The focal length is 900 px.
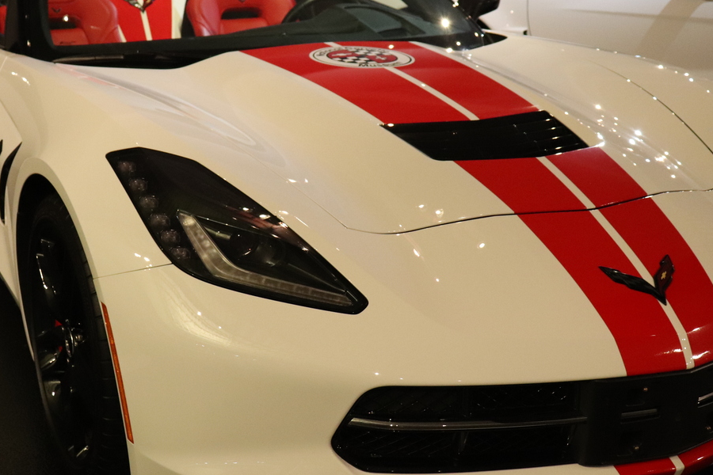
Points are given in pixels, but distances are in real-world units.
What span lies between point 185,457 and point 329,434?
21cm

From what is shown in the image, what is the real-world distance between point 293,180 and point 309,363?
0.37 metres

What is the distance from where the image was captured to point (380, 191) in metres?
1.45

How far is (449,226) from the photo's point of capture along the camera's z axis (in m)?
1.38

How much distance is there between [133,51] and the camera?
2024 millimetres

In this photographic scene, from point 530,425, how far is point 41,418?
3.72ft

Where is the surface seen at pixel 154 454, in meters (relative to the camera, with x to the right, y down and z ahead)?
(-0.28, 0.31, 1.26)

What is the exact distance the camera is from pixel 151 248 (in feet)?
4.16

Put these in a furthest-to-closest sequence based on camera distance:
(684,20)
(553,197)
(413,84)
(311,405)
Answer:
(684,20), (413,84), (553,197), (311,405)

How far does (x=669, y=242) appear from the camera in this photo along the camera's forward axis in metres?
1.40

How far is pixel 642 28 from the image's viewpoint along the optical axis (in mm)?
4186

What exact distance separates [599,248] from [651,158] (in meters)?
0.38

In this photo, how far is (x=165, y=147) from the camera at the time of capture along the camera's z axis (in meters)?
1.43

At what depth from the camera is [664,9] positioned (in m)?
4.15

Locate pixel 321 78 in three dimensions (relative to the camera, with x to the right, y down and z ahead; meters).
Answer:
(-0.07, -0.33, 1.86)

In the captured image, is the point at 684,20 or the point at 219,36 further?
the point at 684,20

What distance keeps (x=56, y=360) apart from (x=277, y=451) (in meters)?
0.63

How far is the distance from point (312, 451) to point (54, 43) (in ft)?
4.12

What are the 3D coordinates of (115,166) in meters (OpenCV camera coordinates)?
(-0.38, -0.11, 1.40)

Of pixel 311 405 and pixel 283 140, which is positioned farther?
pixel 283 140

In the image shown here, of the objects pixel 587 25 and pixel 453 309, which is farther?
pixel 587 25

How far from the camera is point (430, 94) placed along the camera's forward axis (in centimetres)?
180

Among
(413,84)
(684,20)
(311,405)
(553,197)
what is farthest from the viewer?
(684,20)
